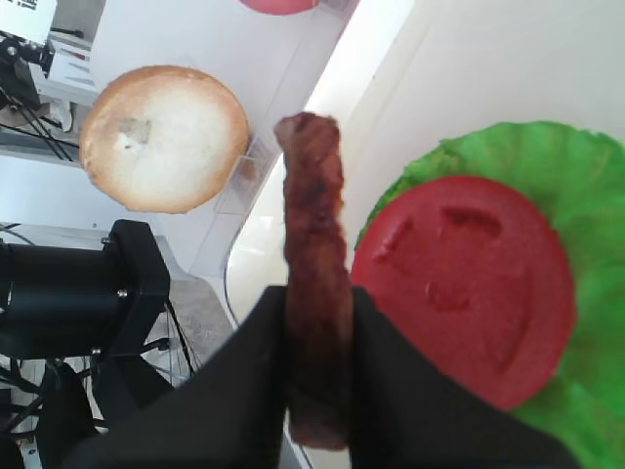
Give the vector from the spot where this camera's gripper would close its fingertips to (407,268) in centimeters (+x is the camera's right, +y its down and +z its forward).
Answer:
(3.5, -0.7, 5.4)

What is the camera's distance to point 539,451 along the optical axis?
54 millimetres

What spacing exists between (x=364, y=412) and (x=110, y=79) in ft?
1.915

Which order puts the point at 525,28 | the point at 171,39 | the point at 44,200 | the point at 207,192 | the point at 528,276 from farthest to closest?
the point at 44,200 → the point at 171,39 → the point at 207,192 → the point at 525,28 → the point at 528,276

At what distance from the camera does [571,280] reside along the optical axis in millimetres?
138

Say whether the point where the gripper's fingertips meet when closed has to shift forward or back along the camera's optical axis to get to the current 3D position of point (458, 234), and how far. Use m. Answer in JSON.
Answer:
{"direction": "forward", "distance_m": 0.041}

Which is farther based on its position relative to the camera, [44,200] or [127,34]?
[44,200]

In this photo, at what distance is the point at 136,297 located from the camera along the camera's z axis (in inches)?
16.29

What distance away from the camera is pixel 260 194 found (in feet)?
0.878

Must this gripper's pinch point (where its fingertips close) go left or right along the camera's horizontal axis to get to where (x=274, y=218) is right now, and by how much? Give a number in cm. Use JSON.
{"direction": "left", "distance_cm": 2.3}

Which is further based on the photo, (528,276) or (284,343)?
(528,276)

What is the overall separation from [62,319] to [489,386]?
0.364 m

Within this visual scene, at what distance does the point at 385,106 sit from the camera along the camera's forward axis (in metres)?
0.239

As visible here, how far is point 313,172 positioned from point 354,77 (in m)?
0.161

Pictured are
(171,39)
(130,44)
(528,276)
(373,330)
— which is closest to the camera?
(373,330)

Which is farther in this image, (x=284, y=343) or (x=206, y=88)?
(x=206, y=88)

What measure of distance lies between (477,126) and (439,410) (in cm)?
15.4

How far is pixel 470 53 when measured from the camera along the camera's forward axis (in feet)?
0.669

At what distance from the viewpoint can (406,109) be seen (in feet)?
0.747

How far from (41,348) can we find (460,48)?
400mm

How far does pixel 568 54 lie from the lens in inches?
6.74

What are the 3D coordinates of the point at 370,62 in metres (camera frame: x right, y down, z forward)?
(0.028, -0.080, 0.244)

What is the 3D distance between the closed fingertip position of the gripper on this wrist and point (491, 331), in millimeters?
63

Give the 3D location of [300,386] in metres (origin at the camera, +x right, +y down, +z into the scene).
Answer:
(-0.003, 0.034, 0.097)

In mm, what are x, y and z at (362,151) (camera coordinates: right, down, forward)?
(25, -35, 246)

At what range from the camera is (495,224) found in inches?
6.06
